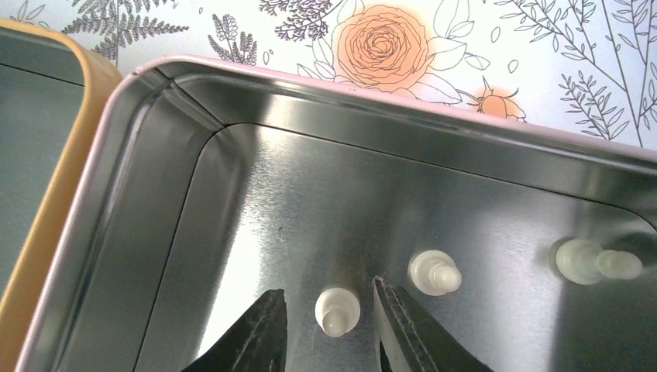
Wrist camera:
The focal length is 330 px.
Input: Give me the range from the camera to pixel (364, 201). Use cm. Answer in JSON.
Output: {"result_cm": 12.8}
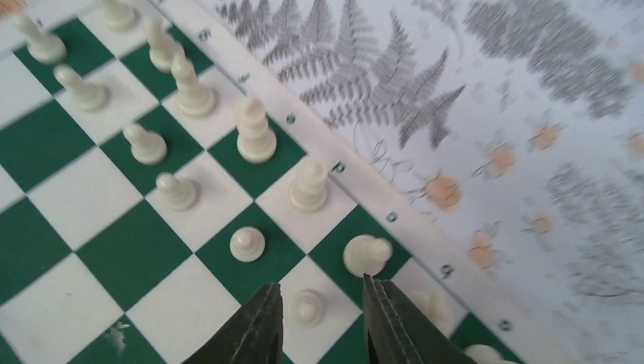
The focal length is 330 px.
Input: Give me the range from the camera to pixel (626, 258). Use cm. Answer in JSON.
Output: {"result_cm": 17.7}
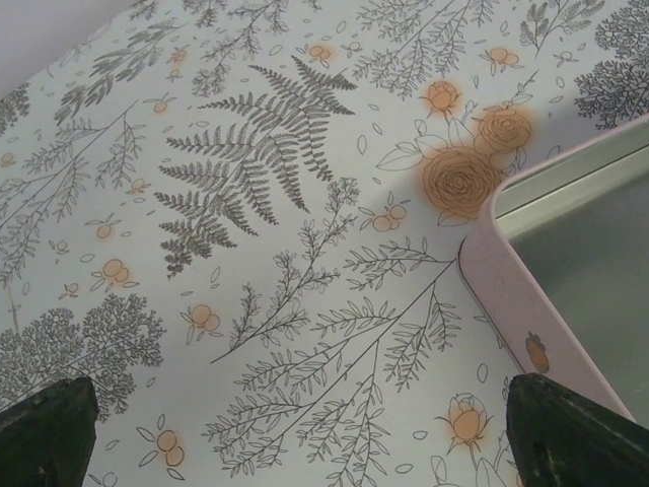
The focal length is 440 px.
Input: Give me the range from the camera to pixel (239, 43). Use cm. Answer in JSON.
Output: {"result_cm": 28.7}
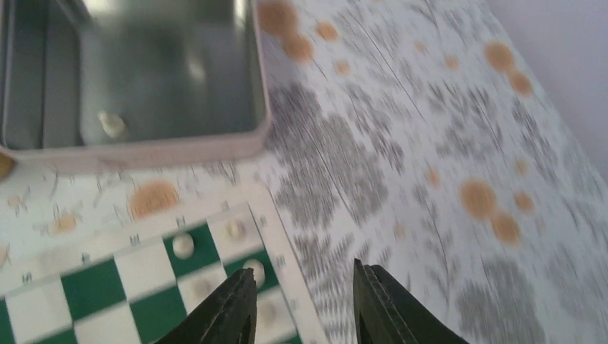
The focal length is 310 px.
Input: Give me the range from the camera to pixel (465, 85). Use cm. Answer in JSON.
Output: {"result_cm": 34.3}
